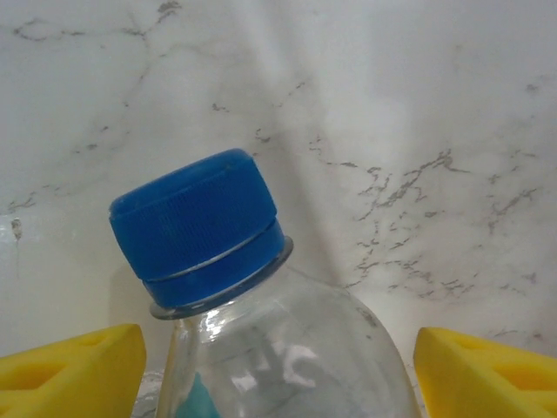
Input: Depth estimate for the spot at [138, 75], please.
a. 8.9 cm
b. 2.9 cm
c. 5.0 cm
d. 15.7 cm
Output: a
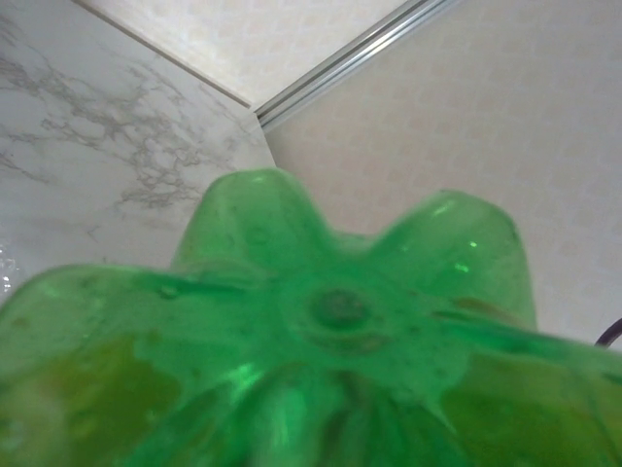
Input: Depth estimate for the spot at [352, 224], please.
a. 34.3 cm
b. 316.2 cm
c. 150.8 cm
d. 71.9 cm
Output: d
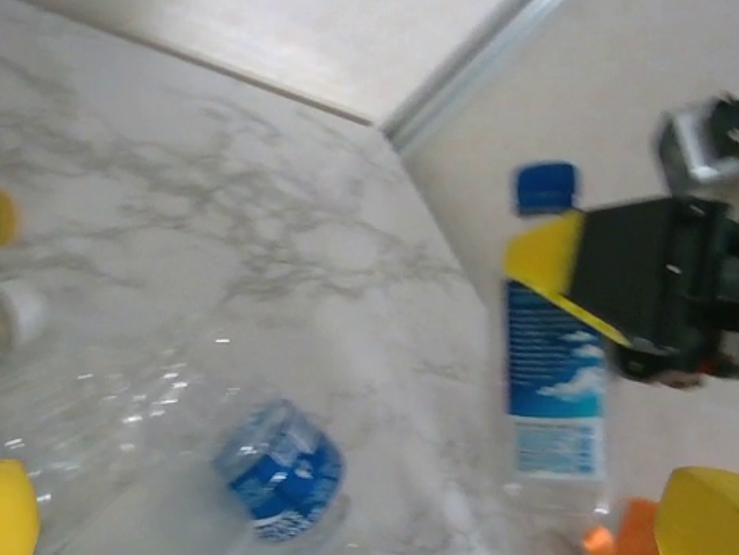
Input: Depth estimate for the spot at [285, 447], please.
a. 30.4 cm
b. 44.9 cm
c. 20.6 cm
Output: a
